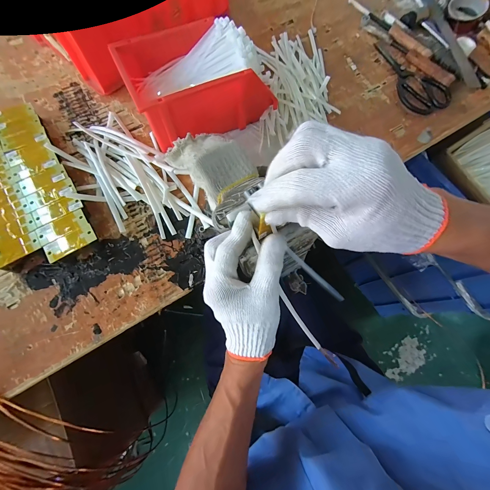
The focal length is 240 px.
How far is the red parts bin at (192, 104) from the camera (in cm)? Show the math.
Opposite edges: (169, 28), (222, 133)
Actual size parallel to the image plane ≈ 21.7 cm
Apparent size = √((222 − 169)² + (133 − 28)²) = 118 px
Distance = focal length × actual size ÷ apparent size = 240 × 21.7 ÷ 118 = 44.1 cm
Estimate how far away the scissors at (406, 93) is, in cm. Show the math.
Opposite edges: (374, 47), (451, 96)
Actual size parallel to the image plane ≈ 21.2 cm
Apparent size = √((451 − 374)² + (96 − 47)²) = 91 px
Distance = focal length × actual size ÷ apparent size = 240 × 21.2 ÷ 91 = 55.9 cm
